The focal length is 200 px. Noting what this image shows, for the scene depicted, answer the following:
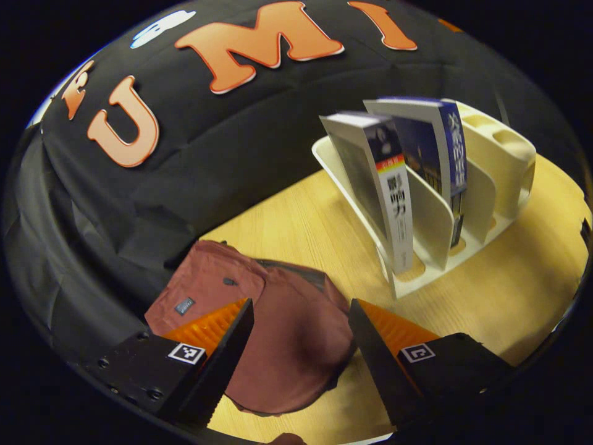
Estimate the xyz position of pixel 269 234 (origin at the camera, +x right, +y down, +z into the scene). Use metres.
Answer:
(-0.067, 0.033, 0.476)

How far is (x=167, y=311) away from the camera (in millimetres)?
300

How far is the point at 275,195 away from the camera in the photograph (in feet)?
1.987

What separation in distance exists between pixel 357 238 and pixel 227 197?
1.461ft

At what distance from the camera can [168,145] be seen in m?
0.429

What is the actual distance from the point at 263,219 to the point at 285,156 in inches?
8.69

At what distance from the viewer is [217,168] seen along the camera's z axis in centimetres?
52.3

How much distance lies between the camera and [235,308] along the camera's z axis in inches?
4.96

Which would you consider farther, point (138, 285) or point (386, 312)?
point (138, 285)

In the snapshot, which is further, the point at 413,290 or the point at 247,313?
the point at 413,290

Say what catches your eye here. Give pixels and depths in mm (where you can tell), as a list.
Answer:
- maroon schoolbag (279,346)
- pale wooden bench (297,228): 441 mm
- white bookshelf (495,161)

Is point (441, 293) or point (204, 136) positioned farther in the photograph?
point (204, 136)

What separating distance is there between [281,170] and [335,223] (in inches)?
11.48

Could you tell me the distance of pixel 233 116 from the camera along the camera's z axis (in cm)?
42.4

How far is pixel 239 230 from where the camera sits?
22.12 inches

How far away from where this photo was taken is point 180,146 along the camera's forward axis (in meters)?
0.442

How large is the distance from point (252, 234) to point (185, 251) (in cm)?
36.2

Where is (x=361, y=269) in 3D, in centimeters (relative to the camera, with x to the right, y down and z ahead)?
(10.3, 8.5, 29.4)
